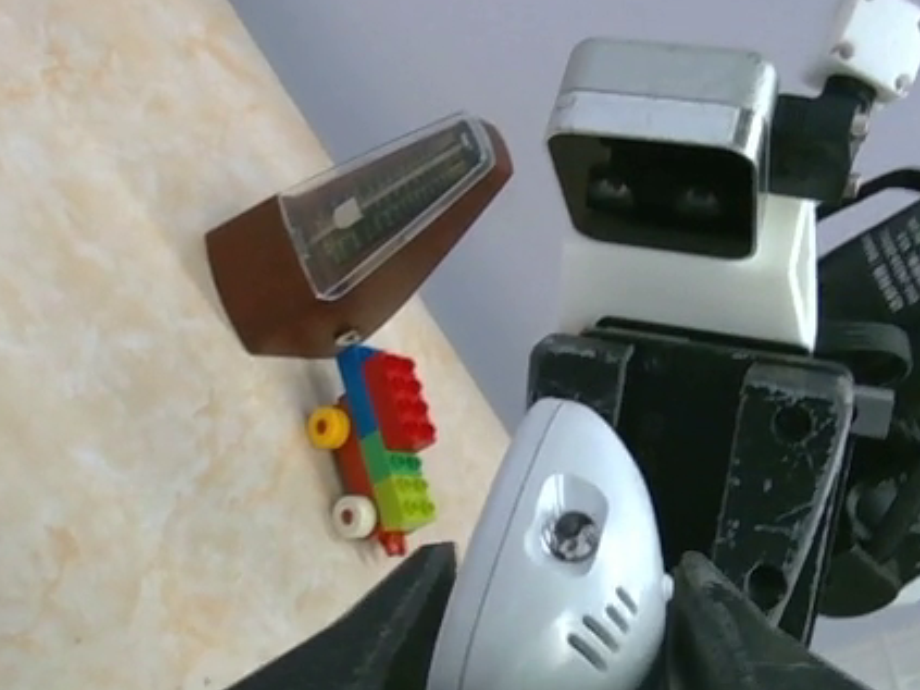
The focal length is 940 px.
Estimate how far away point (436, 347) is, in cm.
80.7
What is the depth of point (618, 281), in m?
0.219
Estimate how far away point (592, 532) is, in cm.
10.3
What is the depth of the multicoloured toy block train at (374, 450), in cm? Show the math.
Physical span: about 7.2 cm
Opposite edges: (336, 461), (437, 434)
Span in the image = sqrt((437 - 336)^2 + (461 - 434)^2) = 105 px
Distance from the camera = focal length * physical span / span in the image = 940 * 7.2 / 105 = 64.5 cm
